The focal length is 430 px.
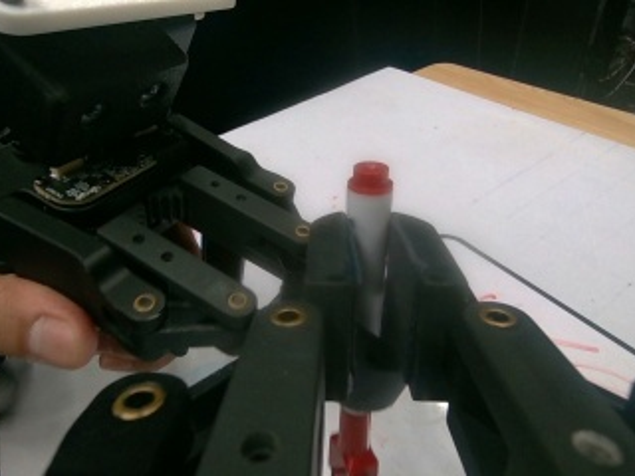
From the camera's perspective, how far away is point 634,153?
0.352 m

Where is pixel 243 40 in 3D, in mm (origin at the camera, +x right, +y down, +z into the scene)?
(-174, -466, 1020)

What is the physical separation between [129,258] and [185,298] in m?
0.019

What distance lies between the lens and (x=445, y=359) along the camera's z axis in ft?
0.256

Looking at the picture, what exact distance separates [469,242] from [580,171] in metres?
0.131

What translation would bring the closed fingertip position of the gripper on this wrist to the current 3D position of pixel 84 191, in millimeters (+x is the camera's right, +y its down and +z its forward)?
(-77, -19, 8)

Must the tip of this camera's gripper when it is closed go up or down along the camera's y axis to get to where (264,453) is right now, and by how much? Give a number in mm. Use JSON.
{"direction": "down", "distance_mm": 18}

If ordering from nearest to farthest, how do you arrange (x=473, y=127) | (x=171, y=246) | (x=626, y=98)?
(x=171, y=246) < (x=473, y=127) < (x=626, y=98)

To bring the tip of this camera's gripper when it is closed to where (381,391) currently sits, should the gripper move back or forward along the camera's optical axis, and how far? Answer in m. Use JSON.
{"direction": "back", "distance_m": 0.022}

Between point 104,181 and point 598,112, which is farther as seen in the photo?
point 598,112

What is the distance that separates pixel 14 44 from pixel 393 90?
46.3 centimetres

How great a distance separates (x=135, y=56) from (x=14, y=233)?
2.27 inches

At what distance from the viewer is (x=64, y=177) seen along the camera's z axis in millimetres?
122

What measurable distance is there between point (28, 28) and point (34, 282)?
0.215 ft

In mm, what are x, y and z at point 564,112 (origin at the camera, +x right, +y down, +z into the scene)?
(267, -136, 454)

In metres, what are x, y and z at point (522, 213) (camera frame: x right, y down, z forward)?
(0.154, -0.019, 0.317)

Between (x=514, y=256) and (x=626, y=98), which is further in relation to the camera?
(x=626, y=98)

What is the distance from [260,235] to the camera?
13.8cm

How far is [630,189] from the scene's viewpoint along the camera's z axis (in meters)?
0.319

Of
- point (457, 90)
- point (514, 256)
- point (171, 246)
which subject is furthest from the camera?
point (457, 90)

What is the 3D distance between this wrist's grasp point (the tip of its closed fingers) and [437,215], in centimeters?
23.1

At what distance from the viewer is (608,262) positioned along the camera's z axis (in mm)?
268

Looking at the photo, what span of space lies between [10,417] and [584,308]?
1.089ft

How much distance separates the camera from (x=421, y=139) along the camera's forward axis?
0.418 meters

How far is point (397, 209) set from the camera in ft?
1.118

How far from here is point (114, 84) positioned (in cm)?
11.7

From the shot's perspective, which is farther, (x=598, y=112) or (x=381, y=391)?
(x=598, y=112)
